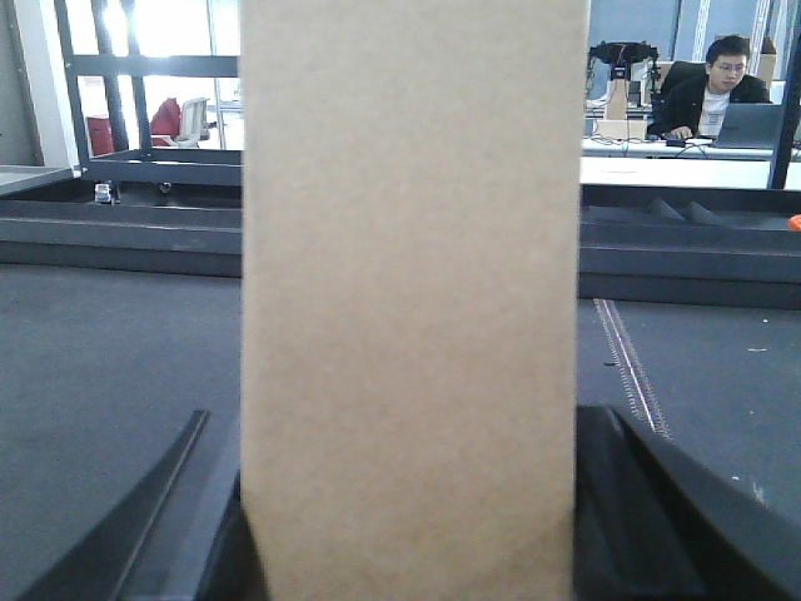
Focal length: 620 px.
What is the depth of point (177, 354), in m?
0.766
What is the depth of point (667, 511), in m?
0.080
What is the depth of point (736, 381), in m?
0.708
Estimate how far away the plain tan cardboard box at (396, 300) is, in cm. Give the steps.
Actual size ≈ 4.7 cm
Endpoints: (243, 300), (576, 300)
Size in the image = 576 − 243 = 333 px
Depth = focal length × actual size ÷ size in the image = 620 × 4.7 ÷ 333 = 8.8 cm
